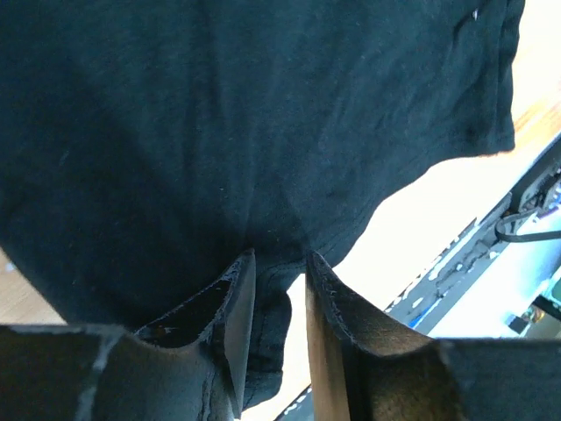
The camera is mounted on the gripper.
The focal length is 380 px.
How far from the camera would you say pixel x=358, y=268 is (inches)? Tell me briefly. In this image, the depth of pixel x=358, y=268 is roughly 8.7 inches.
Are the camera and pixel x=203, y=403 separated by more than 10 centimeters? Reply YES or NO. NO
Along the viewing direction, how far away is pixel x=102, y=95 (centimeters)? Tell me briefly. The camera is separated from pixel x=102, y=95 by 8.9 centimeters.
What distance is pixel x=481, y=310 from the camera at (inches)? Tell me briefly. The depth of pixel x=481, y=310 is 19.2 inches.
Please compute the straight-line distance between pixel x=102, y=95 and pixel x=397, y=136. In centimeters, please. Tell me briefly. The vector from pixel x=102, y=95 to pixel x=397, y=136 has a length of 11.8 centimeters.
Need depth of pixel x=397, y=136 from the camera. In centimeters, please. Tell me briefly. Pixel x=397, y=136 is at a depth of 16.2 centimeters.
